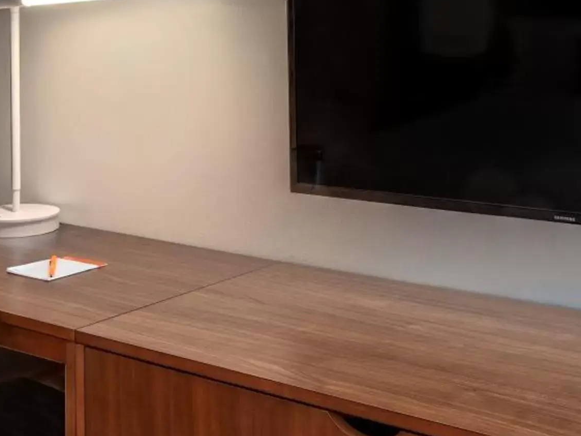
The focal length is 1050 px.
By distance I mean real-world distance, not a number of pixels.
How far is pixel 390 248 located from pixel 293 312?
283 millimetres

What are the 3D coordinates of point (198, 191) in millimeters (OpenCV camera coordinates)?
(-178, -51, 2061)

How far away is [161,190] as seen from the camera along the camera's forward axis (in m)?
2.12

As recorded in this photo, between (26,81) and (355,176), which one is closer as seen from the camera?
(355,176)

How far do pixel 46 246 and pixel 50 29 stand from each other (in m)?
0.51

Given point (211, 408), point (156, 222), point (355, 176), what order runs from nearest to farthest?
point (211, 408) → point (355, 176) → point (156, 222)

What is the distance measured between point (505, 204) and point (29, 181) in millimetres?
1221

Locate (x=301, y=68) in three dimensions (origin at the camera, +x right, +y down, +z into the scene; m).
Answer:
(0.02, -0.25, 1.78)

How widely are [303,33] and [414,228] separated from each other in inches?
14.7

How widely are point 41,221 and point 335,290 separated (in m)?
0.73

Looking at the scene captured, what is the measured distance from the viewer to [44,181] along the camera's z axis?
7.72 ft

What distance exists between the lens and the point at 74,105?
2.27m

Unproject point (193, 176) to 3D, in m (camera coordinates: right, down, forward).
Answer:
(-0.19, -0.08, 2.07)

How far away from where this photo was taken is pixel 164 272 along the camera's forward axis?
6.14 ft

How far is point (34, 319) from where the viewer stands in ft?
5.13

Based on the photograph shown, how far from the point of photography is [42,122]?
2.34 meters

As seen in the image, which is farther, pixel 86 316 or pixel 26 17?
pixel 26 17

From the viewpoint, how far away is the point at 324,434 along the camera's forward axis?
1.28 metres

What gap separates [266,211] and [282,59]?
0.28m

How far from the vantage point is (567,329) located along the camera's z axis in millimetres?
1523

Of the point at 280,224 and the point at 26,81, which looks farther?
the point at 26,81

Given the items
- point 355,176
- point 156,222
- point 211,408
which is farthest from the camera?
point 156,222

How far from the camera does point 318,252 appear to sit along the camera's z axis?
191 cm
